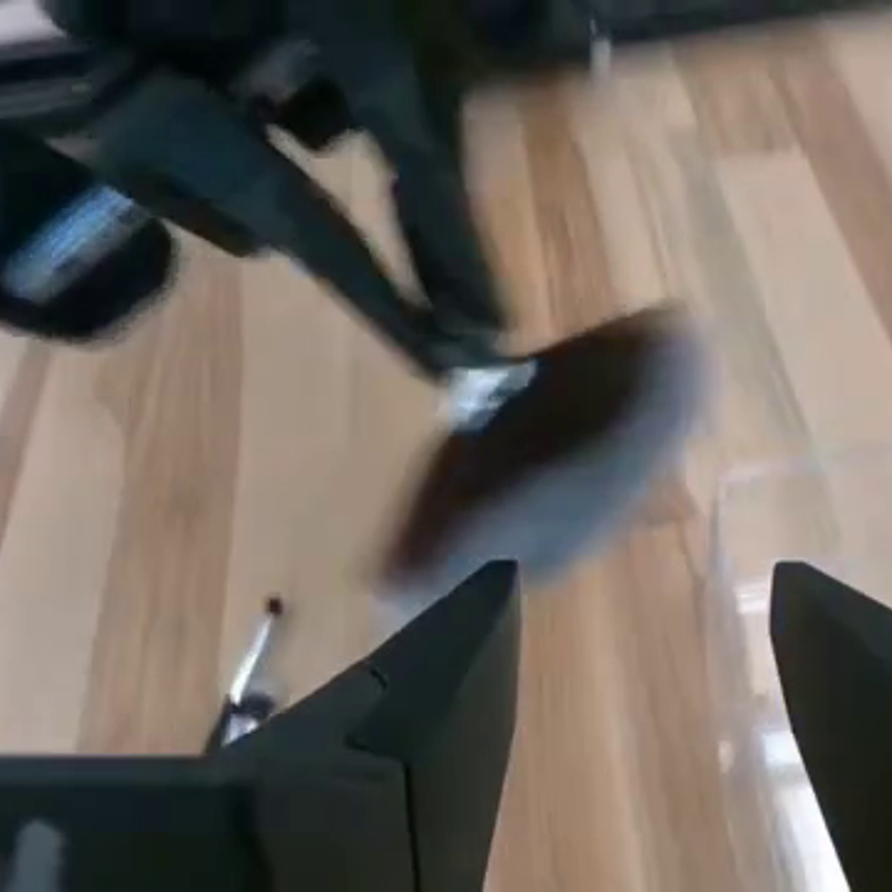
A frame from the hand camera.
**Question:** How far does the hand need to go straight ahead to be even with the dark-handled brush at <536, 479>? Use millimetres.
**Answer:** 28 millimetres

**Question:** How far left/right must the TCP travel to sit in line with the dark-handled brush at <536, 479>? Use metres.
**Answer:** 0.016 metres to the left

